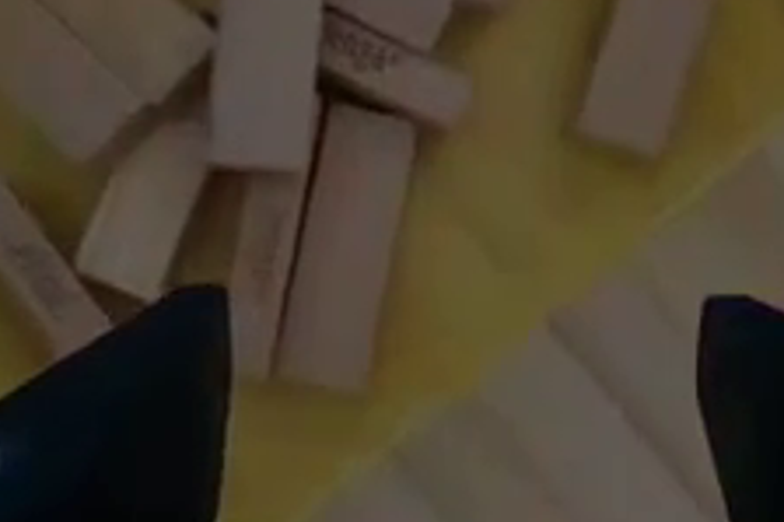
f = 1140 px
In the real world, the longest dimension of the tan wooden block located at (155, 187) is about 1.9 inches.
The tan wooden block located at (155, 187) is approximately 0.9 inches in width.
The z-distance from the camera to the tan wooden block located at (155, 187) is 12.0 inches.
